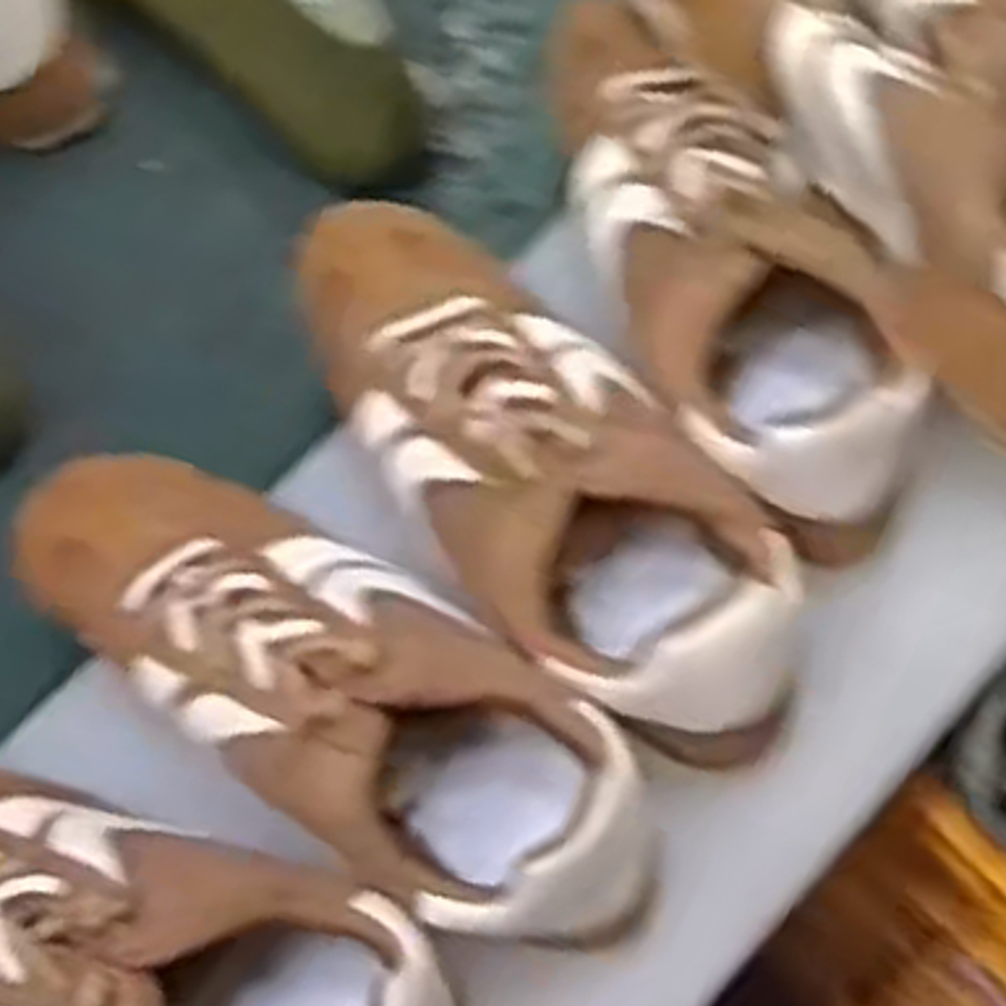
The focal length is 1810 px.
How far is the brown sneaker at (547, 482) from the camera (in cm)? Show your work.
Opposite edges: (302, 233), (778, 724)
Actual size across the view ≈ 24.4 cm
Size in pixels = sqrt((778 - 302)^2 + (724 - 233)^2) = 684 px
Distance from the camera = focal length * actual size / size in pixels = 1810 * 24.4 / 684 = 64.6 cm
